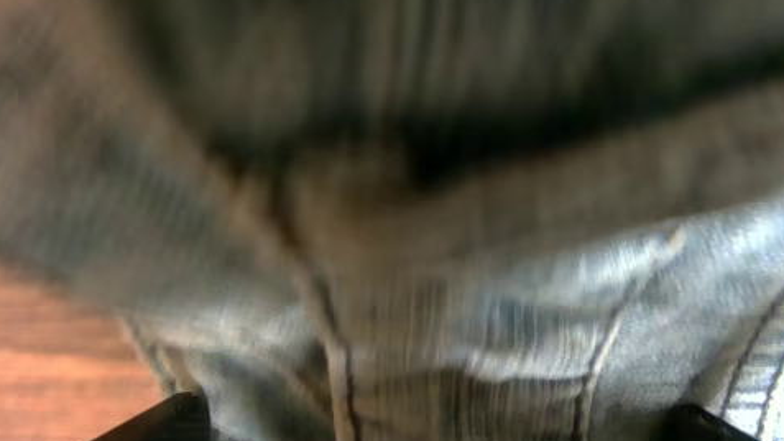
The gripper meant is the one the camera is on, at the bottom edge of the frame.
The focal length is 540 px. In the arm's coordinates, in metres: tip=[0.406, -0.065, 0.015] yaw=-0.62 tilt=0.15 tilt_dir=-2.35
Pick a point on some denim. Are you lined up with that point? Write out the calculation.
Denim: at (441, 341)
Going straight down, the gripper lands at: (438, 360)
Gap right in the image ≈ 0.001 m
Gap up in the image ≈ 0.003 m
Image right, in the arm's axes = (cos(yaw), sin(yaw)) = (cos(-0.62), sin(-0.62)) = (0.814, -0.581)
Image up, in the arm's axes = (-sin(yaw), cos(yaw)) = (0.581, 0.814)
Move = gap right × image right + gap up × image up = 0.001 × (0.814, -0.581) + 0.003 × (0.581, 0.814) = (0.003, 0.002) m
Goal = tip + move = (0.406, -0.065) + (0.003, 0.002) = (0.409, -0.063) m
Distance to move = √(0.003² + 0.002²) = 0.004 m
Lined up (within 0.02 m)? 0.004 < 0.02, so yes
